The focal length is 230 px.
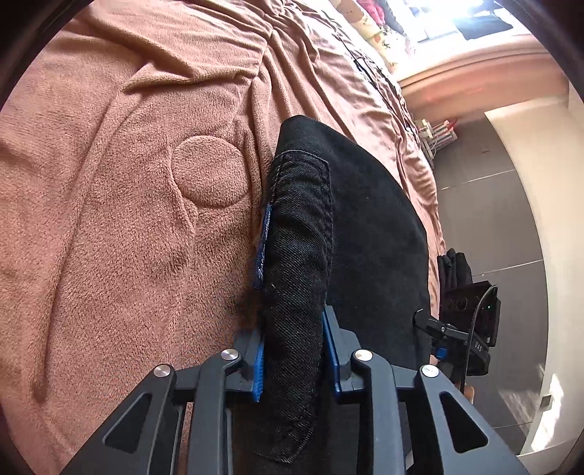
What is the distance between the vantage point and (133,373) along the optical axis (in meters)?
0.07

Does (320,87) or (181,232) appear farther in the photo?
(320,87)

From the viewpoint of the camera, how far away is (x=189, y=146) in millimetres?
116

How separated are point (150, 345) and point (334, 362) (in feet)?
0.27

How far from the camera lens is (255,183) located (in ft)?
0.47

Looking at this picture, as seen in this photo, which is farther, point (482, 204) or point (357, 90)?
point (482, 204)

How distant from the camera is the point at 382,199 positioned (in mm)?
170

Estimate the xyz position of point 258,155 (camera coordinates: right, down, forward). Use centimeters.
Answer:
(-2.5, -7.1, 15.1)

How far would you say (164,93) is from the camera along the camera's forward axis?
103 mm

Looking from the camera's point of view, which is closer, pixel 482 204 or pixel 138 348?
pixel 138 348

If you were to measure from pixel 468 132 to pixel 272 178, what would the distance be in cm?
208.7

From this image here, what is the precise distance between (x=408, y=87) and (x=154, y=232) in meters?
1.77

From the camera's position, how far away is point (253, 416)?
78mm

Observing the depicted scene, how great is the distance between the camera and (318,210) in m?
0.11

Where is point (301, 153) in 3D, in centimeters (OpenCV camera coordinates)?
(0.5, -5.7, 11.9)

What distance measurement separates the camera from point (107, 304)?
0.239ft

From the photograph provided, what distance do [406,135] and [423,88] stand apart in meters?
1.17

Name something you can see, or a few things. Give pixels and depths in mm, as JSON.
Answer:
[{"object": "brown blanket", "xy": [110, 219], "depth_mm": 80}]
